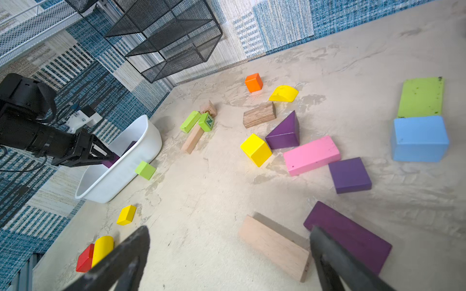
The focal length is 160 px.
Prompt: how wide the pink bar located at (311, 155) is (cm)? Roughly is fine.
Response: 3 cm

Prompt: how far is it the plain wooden bar located at (274, 248) to the purple wedge located at (283, 133)
In cm, please. Roughly is fine.
Response: 13 cm

Prompt: Tell me if the plain wooden bar located at (274, 248) would slide into a 1.2 cm opening without touching the sides. Write 1 for yes and 0 for no.
Response: 0

Prompt: Find which of the purple wedge located at (283, 133) and the flat purple square located at (350, 175) lies farther from the camera.
Response: The purple wedge

